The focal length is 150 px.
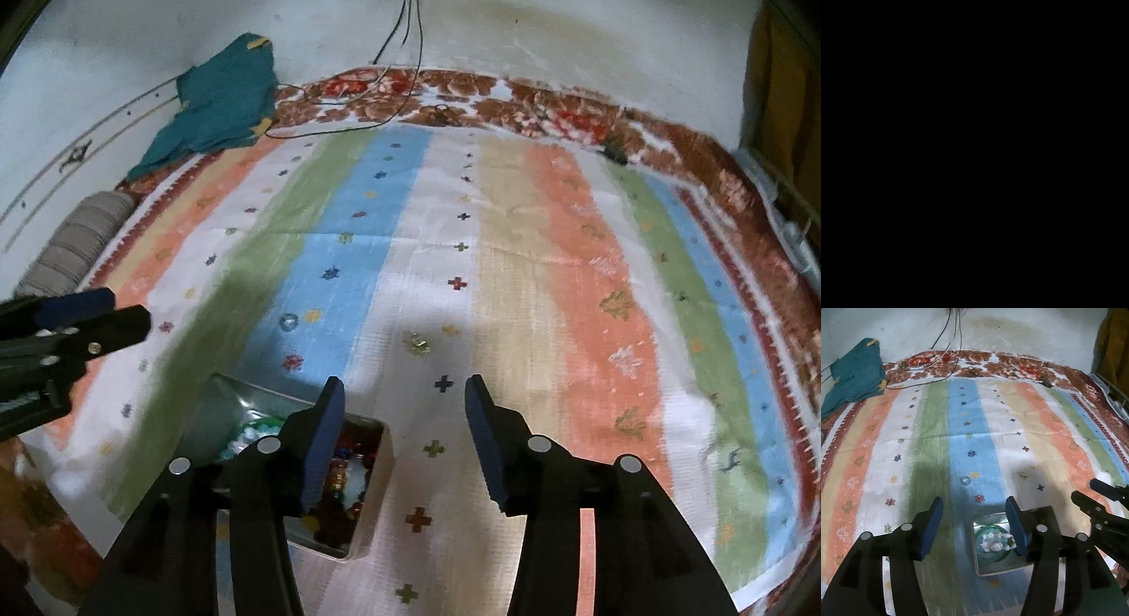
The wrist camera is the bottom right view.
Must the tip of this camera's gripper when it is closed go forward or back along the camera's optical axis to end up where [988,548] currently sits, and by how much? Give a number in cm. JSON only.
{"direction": "forward", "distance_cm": 9.1}

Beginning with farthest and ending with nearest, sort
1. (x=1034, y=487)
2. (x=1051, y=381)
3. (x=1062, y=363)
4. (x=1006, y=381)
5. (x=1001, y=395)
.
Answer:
(x=1062, y=363)
(x=1051, y=381)
(x=1006, y=381)
(x=1001, y=395)
(x=1034, y=487)

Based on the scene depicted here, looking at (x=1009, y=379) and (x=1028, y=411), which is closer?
(x=1028, y=411)

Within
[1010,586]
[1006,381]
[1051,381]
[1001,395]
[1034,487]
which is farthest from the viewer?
[1051,381]

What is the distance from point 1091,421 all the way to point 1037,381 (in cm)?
37.5

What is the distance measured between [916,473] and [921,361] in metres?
0.783

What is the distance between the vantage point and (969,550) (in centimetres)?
21.8

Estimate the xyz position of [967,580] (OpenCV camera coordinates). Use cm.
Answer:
(-1.1, 19.2, 17.9)

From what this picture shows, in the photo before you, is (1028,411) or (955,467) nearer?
(955,467)

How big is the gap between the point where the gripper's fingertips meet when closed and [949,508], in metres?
0.151

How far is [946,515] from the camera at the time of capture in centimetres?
25.5

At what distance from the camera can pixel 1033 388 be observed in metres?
0.618

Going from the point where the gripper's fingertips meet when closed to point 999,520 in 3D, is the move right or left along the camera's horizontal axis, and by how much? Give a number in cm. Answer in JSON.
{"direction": "right", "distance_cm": 4.3}

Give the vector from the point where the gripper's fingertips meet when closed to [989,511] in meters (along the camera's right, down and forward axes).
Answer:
(0.029, 0.059, 0.141)

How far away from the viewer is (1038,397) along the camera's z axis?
1.842 ft

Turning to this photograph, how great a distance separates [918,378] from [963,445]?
51.9 cm

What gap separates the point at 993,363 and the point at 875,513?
90.0 centimetres

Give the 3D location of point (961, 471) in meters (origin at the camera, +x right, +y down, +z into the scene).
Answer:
(-0.031, 0.021, 0.320)

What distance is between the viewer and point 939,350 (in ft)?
2.341

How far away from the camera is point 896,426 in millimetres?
393

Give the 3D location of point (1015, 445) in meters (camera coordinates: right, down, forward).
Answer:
(0.106, -0.042, 0.371)

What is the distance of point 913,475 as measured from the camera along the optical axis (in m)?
0.300

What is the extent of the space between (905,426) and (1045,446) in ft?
1.356

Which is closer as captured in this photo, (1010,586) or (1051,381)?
(1010,586)

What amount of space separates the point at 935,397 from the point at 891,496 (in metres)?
0.394

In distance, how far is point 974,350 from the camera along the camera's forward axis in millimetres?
732

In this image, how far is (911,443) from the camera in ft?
1.166
